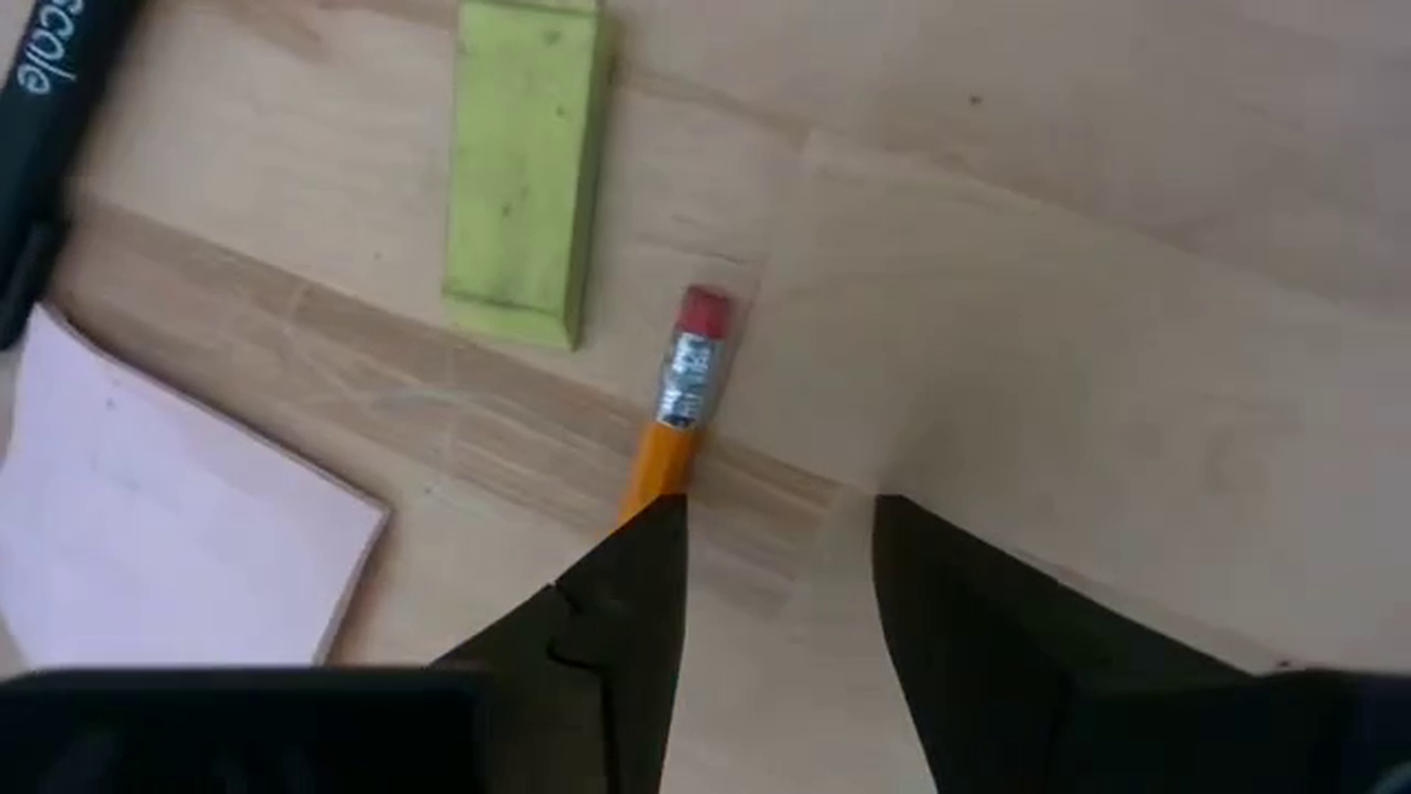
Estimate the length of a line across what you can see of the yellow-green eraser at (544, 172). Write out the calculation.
True size ≈ 2.0 cm
Opposite edges: (451, 167), (598, 176)
Size in the image = sqrt((598 - 451)^2 + (176 - 167)^2) = 147 px
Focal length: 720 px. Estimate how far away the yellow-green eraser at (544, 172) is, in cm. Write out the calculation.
Depth = focal length * true size / size in the image = 720 * 2.0 / 147 = 9.8 cm
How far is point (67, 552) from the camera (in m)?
0.141
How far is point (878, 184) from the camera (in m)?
0.093
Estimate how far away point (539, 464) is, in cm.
11.6
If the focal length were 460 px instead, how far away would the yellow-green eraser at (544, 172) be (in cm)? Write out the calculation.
Depth = focal length * true size / size in the image = 460 * 2.0 / 147 = 6.3 cm
